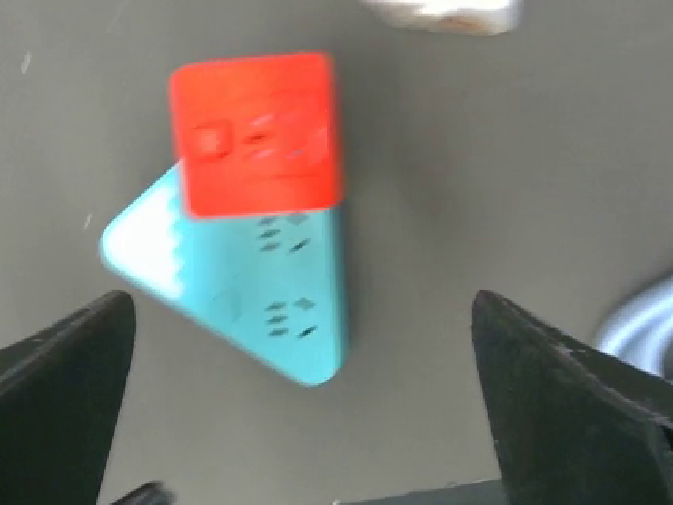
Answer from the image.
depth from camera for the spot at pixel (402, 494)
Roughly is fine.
33 cm.

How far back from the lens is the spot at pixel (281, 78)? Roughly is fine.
23 cm.

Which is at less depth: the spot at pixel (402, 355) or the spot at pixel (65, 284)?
The spot at pixel (402, 355).

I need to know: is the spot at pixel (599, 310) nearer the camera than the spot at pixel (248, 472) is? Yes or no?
Yes.

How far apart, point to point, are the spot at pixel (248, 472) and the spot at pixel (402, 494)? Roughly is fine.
9 cm.

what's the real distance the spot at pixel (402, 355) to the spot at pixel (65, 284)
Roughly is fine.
21 cm.

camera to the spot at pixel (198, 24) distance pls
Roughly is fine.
33 cm.

